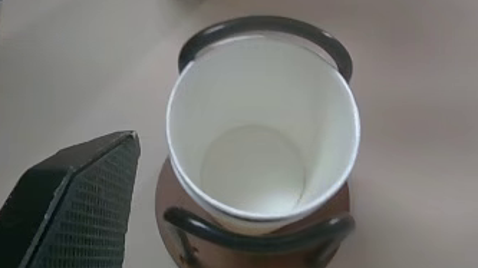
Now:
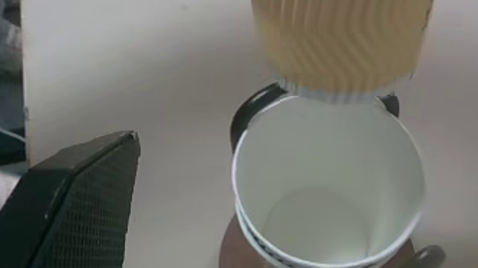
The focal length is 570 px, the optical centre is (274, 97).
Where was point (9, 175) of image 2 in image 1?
out of view
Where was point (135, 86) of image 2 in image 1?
out of view
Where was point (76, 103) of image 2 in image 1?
out of view
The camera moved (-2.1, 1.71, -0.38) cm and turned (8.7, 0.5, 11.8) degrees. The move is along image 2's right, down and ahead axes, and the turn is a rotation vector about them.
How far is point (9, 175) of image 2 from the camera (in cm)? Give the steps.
Same point in image 1: out of view, so can't triangulate
Depth by eye ≈ 50.4 cm
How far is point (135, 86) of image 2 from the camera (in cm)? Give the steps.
Same point in image 1: out of view, so can't triangulate
Depth by eye ≈ 35.6 cm
